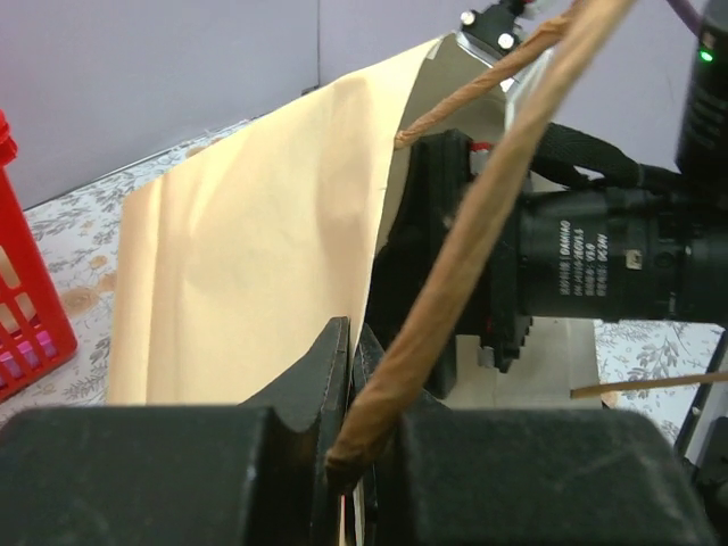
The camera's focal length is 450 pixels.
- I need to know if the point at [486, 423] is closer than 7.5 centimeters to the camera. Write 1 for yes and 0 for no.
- 1
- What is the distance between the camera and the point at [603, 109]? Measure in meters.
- Depth: 0.532 meters.
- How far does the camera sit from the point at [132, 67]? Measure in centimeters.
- The depth is 58.3 centimeters.
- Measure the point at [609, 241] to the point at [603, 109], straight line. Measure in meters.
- 0.456 meters
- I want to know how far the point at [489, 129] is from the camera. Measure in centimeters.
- Roughly 19.1 centimeters.
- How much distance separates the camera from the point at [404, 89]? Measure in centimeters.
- I'd say 15.9 centimeters.
